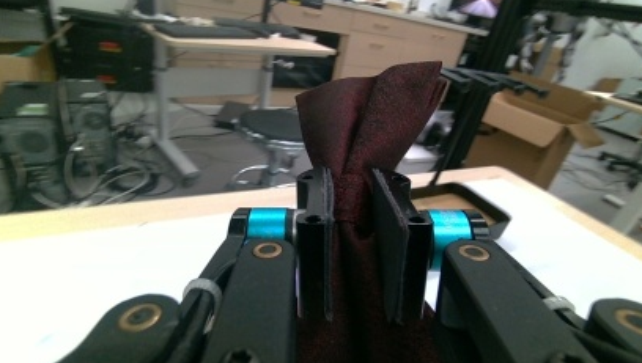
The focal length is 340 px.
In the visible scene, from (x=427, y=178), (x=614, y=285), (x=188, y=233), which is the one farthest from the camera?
(x=427, y=178)

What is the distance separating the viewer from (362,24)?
106.91 inches

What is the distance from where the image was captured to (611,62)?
4.135 m

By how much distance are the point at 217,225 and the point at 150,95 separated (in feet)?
8.027

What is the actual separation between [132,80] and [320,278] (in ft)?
9.034

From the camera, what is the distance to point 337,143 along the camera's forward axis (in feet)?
0.377

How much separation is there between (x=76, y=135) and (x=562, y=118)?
238.3 cm

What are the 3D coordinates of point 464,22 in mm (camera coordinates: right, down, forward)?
(1401, -1549, 3321)

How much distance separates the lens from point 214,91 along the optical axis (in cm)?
183.1

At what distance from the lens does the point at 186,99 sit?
2410mm

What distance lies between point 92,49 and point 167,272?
2.525m

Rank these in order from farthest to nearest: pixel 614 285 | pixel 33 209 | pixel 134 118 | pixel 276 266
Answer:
pixel 134 118 → pixel 33 209 → pixel 614 285 → pixel 276 266

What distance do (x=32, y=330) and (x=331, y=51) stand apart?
1594 mm

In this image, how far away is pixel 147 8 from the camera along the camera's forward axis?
1.436 meters

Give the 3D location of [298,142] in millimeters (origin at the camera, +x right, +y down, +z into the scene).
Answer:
(-79, -135, 1175)

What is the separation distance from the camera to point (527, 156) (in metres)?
1.857

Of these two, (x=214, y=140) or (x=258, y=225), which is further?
(x=214, y=140)

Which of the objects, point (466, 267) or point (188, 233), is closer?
point (466, 267)

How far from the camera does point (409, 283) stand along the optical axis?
7.7cm

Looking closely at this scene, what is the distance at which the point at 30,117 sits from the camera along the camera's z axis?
1091mm

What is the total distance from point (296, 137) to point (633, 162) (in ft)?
10.992

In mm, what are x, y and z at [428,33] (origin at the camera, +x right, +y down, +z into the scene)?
(966, -1327, 3061)
